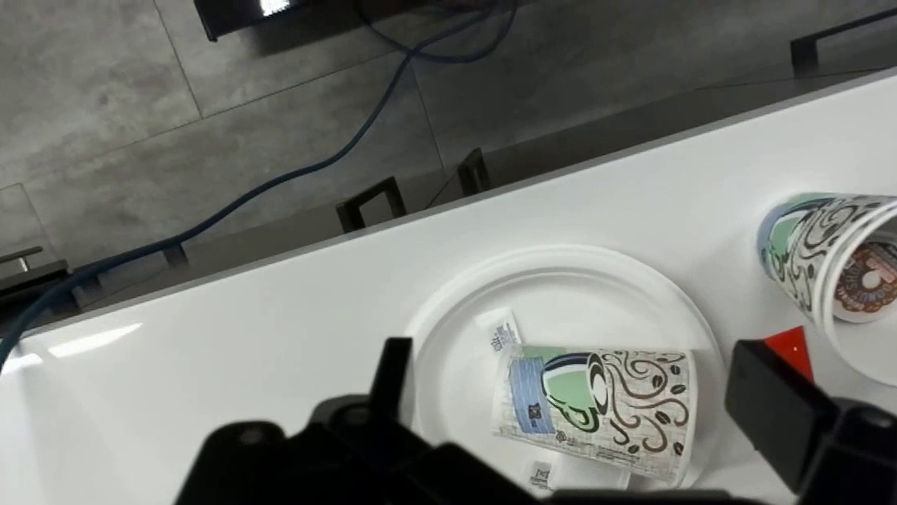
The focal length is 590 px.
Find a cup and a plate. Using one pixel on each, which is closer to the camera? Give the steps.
Cup: at (599, 404), depth ≈ 33.8 cm
Plate: at (588, 299), depth ≈ 39.2 cm
Depths: 33.8 < 39.2
Closer: cup
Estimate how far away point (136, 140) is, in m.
1.269
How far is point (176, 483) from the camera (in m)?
0.467
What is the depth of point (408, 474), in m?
0.091
